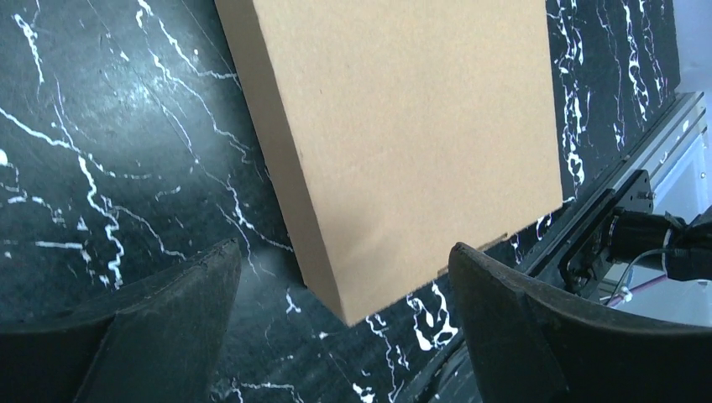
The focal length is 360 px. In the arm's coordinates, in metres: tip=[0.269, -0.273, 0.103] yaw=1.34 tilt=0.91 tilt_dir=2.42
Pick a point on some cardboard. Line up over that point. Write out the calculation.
Cardboard: at (396, 87)
Spot straight below the gripper: (313, 236)
Error right in the image ≈ 0.040 m
Error up in the image ≈ 0.071 m
Image right, in the arm's axes = (cos(yaw), sin(yaw)) = (cos(1.34), sin(1.34)) = (0.229, 0.973)
Image up, in the arm's axes = (-sin(yaw), cos(yaw)) = (-0.973, 0.229)
Move = error right * image right + error up * image up = 0.040 * (0.229, 0.973) + 0.071 * (-0.973, 0.229) = (-0.060, 0.055) m
Goal = tip + move = (0.269, -0.273) + (-0.060, 0.055) = (0.209, -0.218) m
Distance to move = sqrt((-0.060)^2 + 0.055^2) = 0.081 m
Lined up before the move (within 0.02 m)? 0.081 >= 0.02, so no
